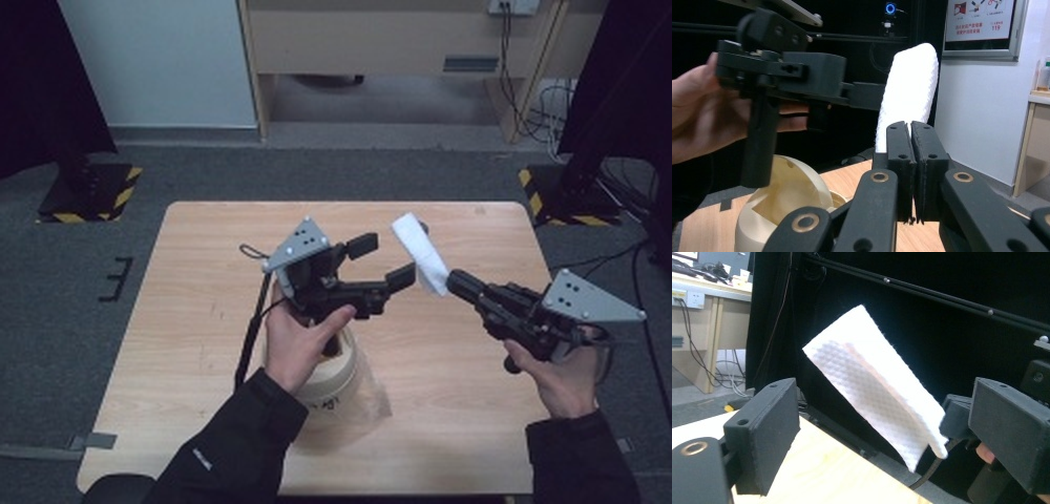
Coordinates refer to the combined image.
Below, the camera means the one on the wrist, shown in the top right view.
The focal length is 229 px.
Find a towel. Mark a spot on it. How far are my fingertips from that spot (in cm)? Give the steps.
Where the fingertips would meet: pixel (906, 139), depth ≈ 11.2 cm
Towel: pixel (908, 89), depth ≈ 13.9 cm
Forward = object depth - fingertip depth = 13.9 - 11.2 = 2.7 cm
Right of the fingertips ≈ 0.3 cm
Down from the fingertips ≈ -2.8 cm
Total distance = sqrt(forward^2 + right^2 + down^2) = sqrt(2.7^2 + 0.3^2 + (-2.8)^2) = 3.9 cm
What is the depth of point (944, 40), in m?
1.850
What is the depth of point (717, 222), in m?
0.462
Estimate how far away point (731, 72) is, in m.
0.161
